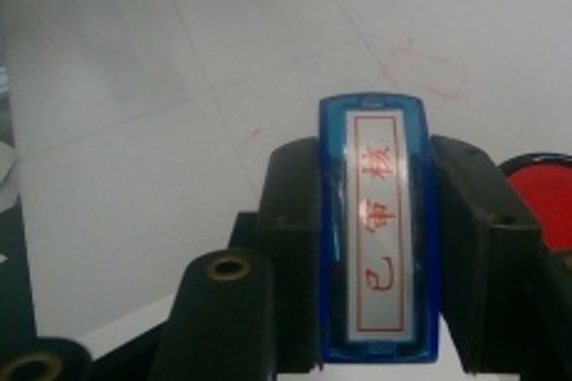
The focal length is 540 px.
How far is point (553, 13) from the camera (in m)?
0.317
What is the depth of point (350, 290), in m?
0.083
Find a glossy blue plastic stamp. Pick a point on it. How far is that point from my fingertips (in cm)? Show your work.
Where the fingertips would meet: pixel (368, 184), depth ≈ 11.2 cm
Glossy blue plastic stamp: pixel (380, 288), depth ≈ 8.3 cm
Forward = object depth − fingertip depth = 8.3 − 11.2 = -2.9 cm
Right of the fingertips ≈ -0.1 cm
Down from the fingertips ≈ 1.4 cm
Total distance = √(forward² + right² + down²) = √((-2.9)² + (-0.1)² + 1.4²) = 3.2 cm
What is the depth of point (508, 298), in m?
0.075
